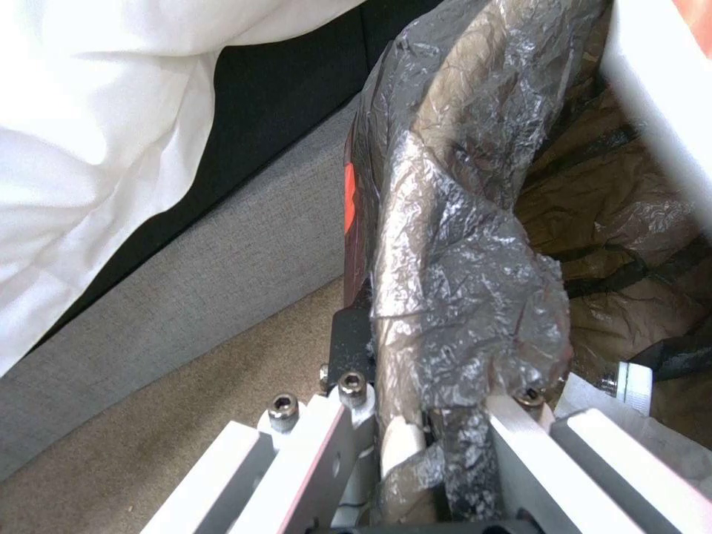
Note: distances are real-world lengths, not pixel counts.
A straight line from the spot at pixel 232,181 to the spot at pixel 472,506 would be 11 inches long.
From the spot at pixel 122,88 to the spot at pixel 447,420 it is 7 inches.
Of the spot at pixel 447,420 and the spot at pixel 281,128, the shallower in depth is the spot at pixel 447,420.
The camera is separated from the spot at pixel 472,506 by 3 inches.
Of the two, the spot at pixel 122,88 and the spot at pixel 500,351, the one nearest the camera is the spot at pixel 500,351.
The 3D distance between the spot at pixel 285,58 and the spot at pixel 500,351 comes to 10 inches.
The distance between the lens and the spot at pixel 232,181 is 12 inches.
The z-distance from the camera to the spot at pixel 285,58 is 11 inches.
